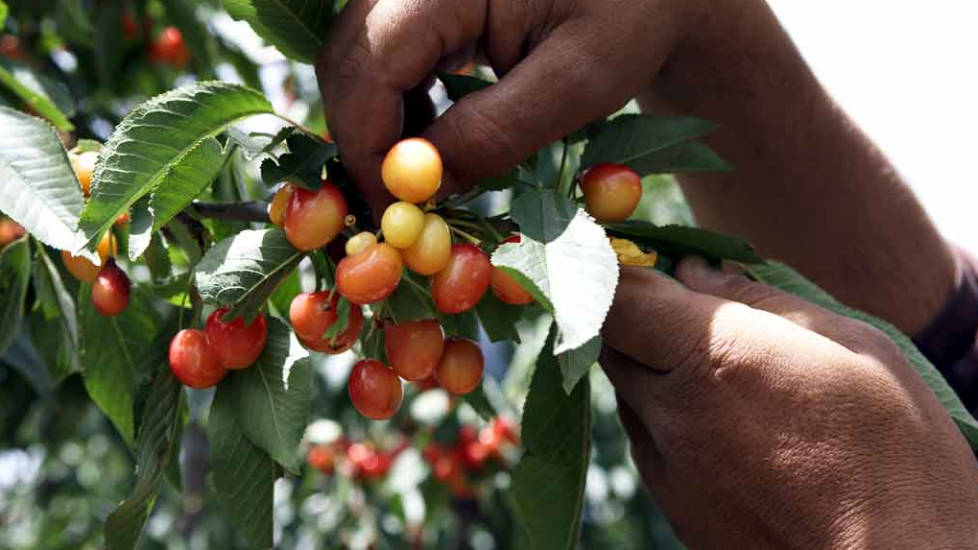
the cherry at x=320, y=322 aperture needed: 18 mm
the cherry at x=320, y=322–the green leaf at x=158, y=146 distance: 75 mm
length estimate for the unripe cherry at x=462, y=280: 21 mm
